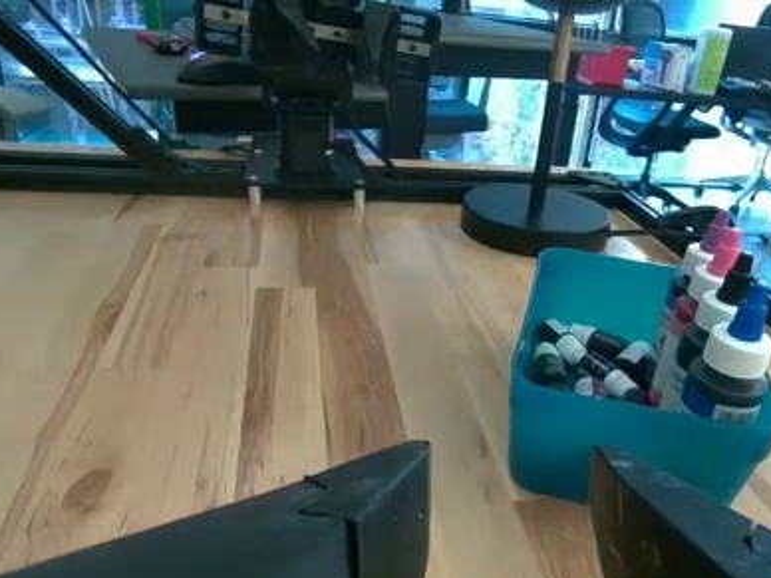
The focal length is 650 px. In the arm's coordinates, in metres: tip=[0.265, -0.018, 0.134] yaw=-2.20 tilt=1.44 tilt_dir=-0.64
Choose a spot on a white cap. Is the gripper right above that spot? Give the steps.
White cap: at (734, 356)
Where the gripper would land: below the picture
Error right in the picture ≈ 0.112 m
Error up in the picture ≈ 0.159 m
Picture right, in the arm's axes = (cos(yaw), sin(yaw)) = (cos(-2.20), sin(-2.20)) = (-0.589, -0.808)
Picture up, in the arm's axes = (-sin(yaw), cos(yaw)) = (0.808, -0.589)
Move = error right × picture right + error up × picture up = 0.112 × (-0.589, -0.808) + 0.159 × (0.808, -0.589) = (0.063, -0.184) m
New position = tip + move = (0.265, -0.018) + (0.063, -0.184) = (0.328, -0.202) m
Length of the move = √(0.063² + (-0.184)²) = 0.194 m
Lined up (within 0.02 m)? 0.194 ≥ 0.02, so no
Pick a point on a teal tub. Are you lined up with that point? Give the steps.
Teal tub: at (601, 290)
Where the gripper would land: below the picture
Error right in the picture ≈ 0.095 m
Error up in the picture ≈ 0.332 m
Picture right, in the arm's axes = (cos(yaw), sin(yaw)) = (cos(-2.20), sin(-2.20)) = (-0.589, -0.808)
Picture up, in the arm's axes = (-sin(yaw), cos(yaw)) = (0.808, -0.589)
Move = error right × picture right + error up × picture up = 0.095 × (-0.589, -0.808) + 0.332 × (0.808, -0.589) = (0.212, -0.272) m
New position = tip + move = (0.265, -0.018) + (0.212, -0.272) = (0.477, -0.290) m
Length of the move = √(0.212² + (-0.272)²) = 0.345 m
Lined up (within 0.02 m)? 0.345 ≥ 0.02, so no
